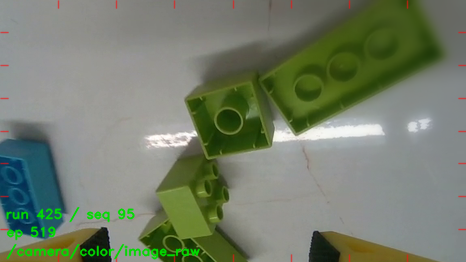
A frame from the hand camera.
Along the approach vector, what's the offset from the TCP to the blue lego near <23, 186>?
Close to 9.4 centimeters.
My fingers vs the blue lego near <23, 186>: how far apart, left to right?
Something like 11.9 centimeters to the left.
